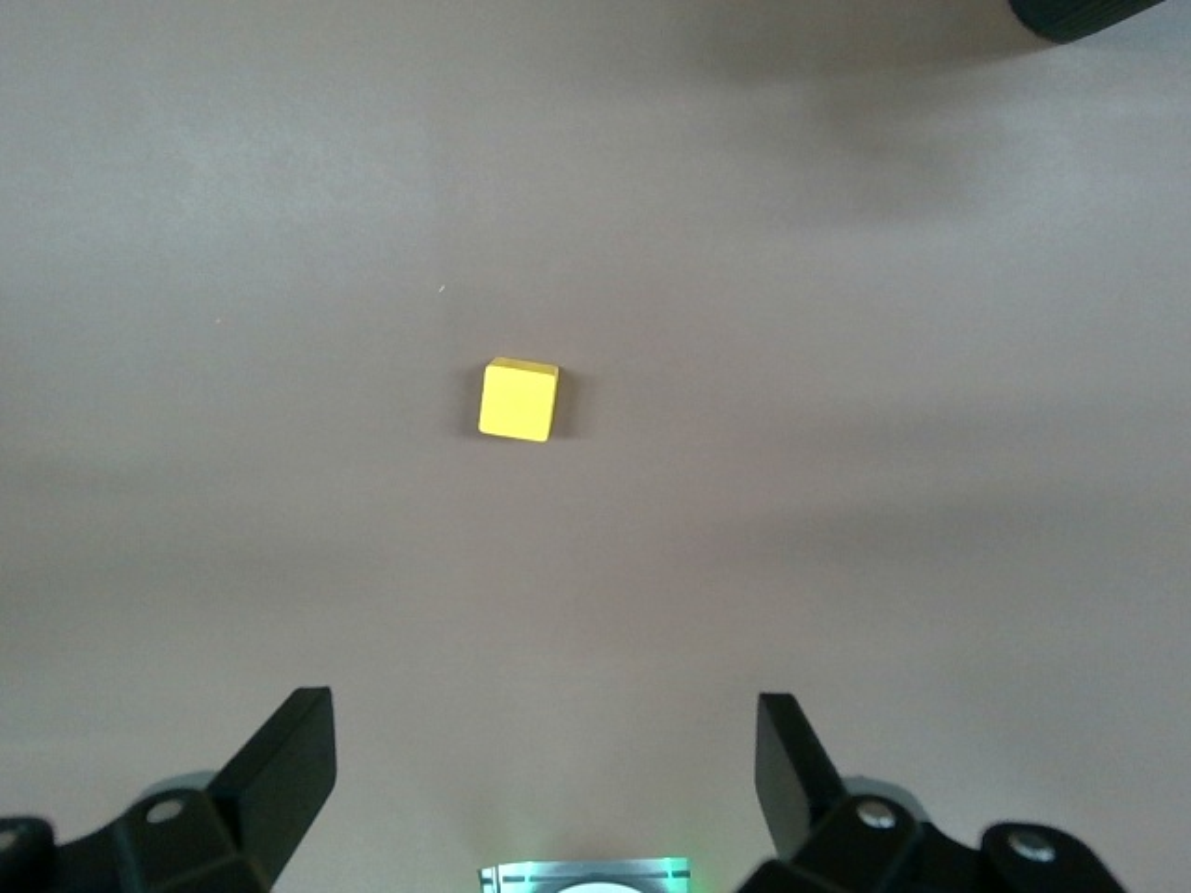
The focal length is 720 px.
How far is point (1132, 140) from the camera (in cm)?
51.4
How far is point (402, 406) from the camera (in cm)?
56.1
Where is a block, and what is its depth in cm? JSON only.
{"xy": [518, 386], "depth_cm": 50.5}
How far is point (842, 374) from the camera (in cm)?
55.5
